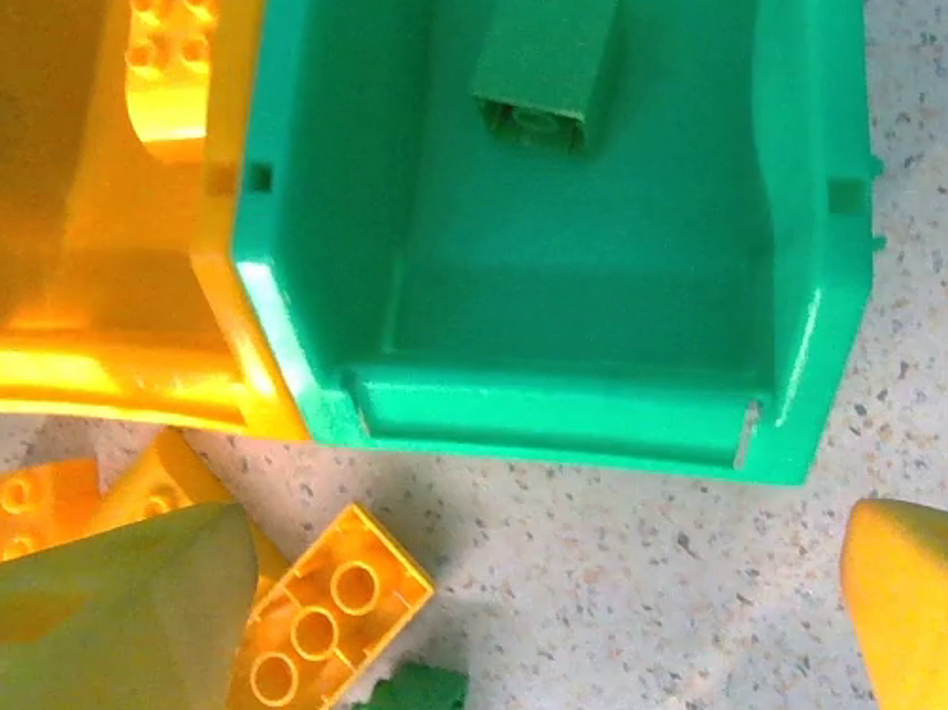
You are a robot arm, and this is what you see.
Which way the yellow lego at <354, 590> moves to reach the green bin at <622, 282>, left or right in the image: right.
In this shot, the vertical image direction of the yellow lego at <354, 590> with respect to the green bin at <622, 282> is down.
